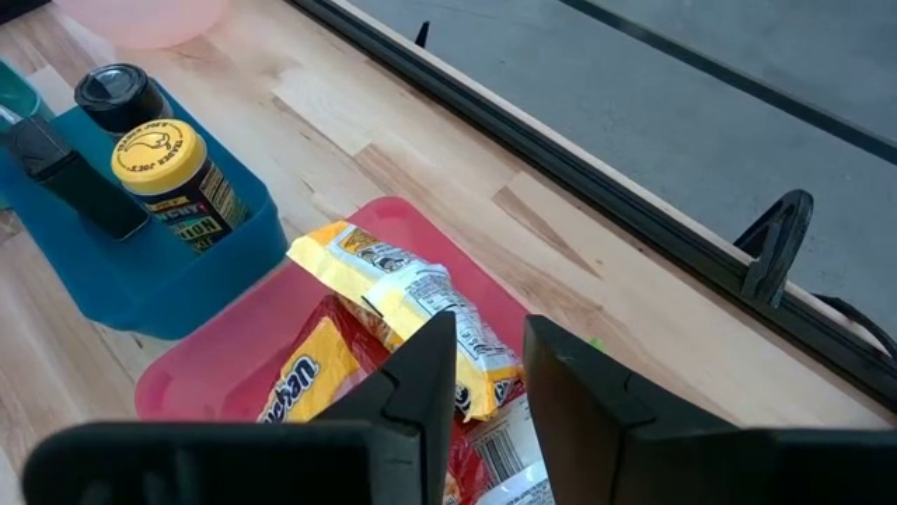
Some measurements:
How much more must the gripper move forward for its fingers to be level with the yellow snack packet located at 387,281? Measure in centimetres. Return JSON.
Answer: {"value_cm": 9.0}
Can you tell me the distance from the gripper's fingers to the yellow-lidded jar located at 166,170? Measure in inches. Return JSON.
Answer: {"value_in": 9.1}
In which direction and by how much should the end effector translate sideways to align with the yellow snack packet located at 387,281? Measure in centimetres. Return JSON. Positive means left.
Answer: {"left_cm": 3.8}
